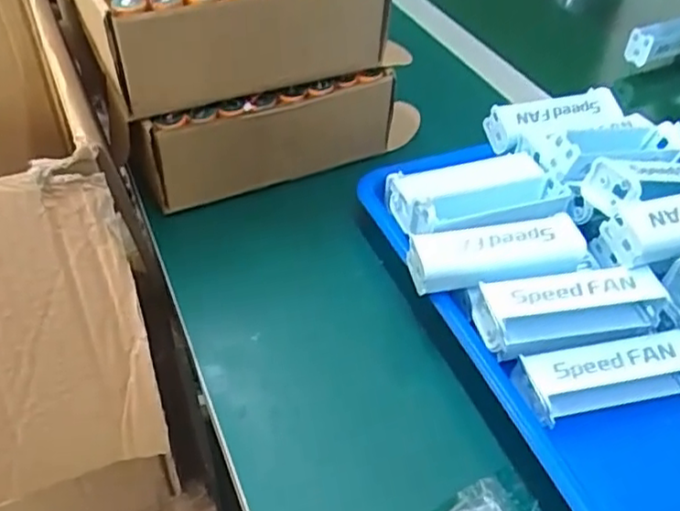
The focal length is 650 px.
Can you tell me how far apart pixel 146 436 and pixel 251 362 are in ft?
0.244

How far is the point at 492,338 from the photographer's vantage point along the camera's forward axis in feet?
1.217

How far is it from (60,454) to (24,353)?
6.4 centimetres

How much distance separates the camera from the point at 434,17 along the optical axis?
51.8cm

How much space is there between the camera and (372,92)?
0.495m

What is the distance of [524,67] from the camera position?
982 mm

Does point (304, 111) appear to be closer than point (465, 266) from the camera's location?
No

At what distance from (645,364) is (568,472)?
2.85 inches

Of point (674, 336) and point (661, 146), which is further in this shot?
point (661, 146)

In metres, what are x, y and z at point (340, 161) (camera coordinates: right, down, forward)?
(0.001, -0.075, 0.525)

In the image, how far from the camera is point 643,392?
1.235ft

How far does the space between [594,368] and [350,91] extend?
25.5 centimetres

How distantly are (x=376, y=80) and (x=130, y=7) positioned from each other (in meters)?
0.184

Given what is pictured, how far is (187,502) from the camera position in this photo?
70.6 centimetres

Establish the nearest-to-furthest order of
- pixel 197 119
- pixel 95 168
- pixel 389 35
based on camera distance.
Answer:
1. pixel 95 168
2. pixel 197 119
3. pixel 389 35

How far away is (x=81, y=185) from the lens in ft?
1.166

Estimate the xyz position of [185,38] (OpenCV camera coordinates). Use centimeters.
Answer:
(-10.3, -14.4, 43.0)

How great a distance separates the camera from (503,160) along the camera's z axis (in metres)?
0.462

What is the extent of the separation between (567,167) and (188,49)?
270mm

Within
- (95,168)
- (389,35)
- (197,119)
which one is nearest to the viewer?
(95,168)

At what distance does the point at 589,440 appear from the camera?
368mm

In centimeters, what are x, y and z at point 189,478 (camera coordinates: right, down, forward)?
(-15.2, 22.6, 65.9)
